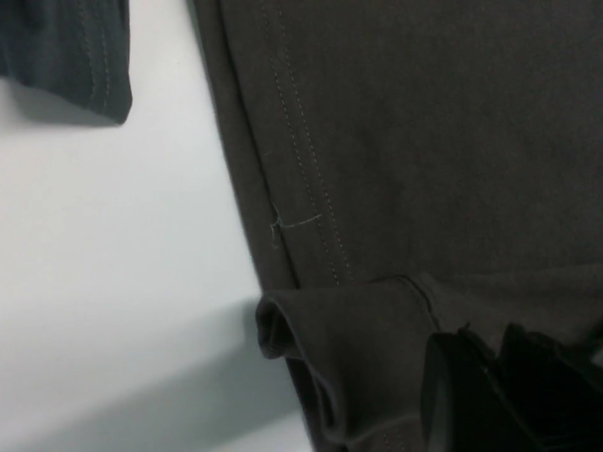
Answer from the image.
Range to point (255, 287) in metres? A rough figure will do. 0.21 meters.
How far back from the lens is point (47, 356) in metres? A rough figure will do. 0.19 meters or so.
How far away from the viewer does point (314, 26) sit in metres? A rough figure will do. Depth: 0.21 meters.
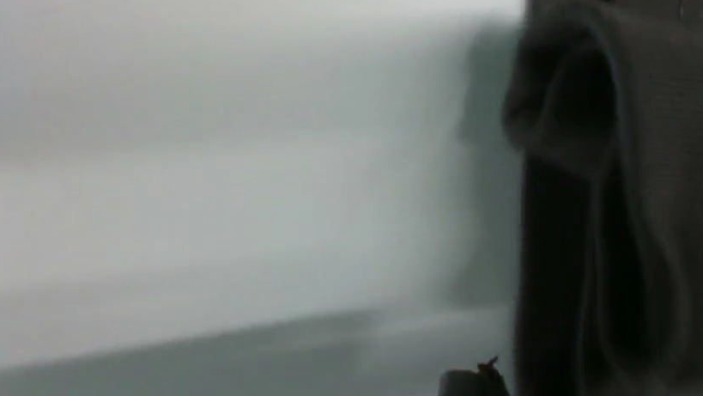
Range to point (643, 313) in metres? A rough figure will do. 0.14 meters.
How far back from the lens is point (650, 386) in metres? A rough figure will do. 0.15 meters or so.
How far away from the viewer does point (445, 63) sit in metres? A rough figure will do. Depth: 0.13 meters.
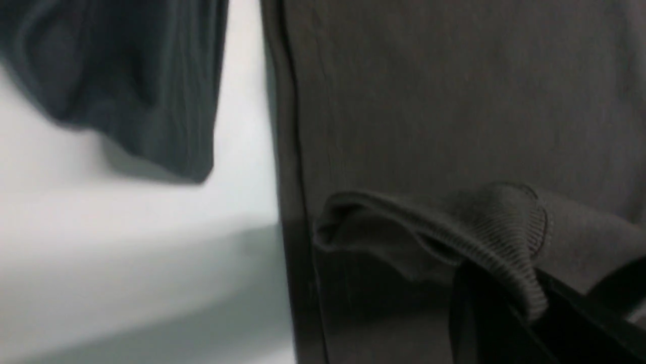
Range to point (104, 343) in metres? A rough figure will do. 0.17 meters.
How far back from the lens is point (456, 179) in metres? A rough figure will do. 0.23 meters or so.
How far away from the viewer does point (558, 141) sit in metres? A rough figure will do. Depth: 0.26 meters.
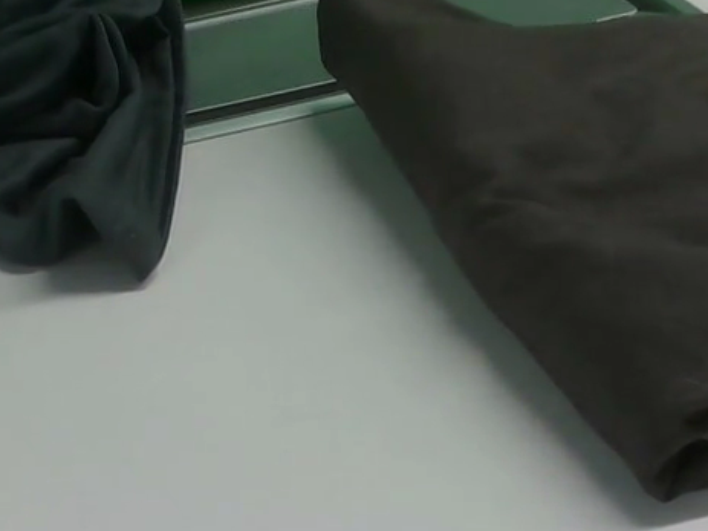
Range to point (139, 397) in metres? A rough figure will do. 0.40 meters.
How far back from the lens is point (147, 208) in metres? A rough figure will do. 0.46 meters or so.
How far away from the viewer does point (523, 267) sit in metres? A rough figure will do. Depth: 0.39 meters.
